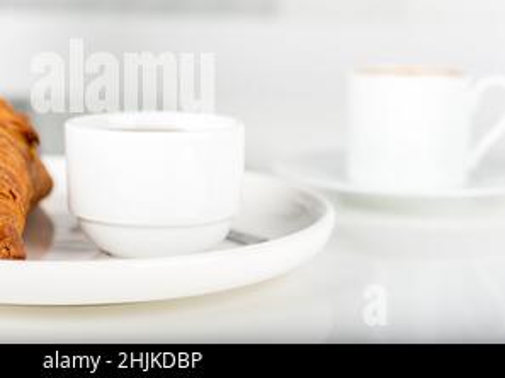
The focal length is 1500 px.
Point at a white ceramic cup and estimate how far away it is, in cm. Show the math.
Pixel: (153, 179)
Opposite edges: (68, 179), (242, 181)
Span in the image = √((242 - 68)² + (181 - 179)²) = 174 px
True span ≈ 7.9 cm
Depth = focal length · true span / span in the image = 1500 · 7.9 / 174 = 68.1 cm
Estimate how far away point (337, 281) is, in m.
0.704
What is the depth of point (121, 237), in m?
0.692
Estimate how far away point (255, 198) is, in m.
0.800
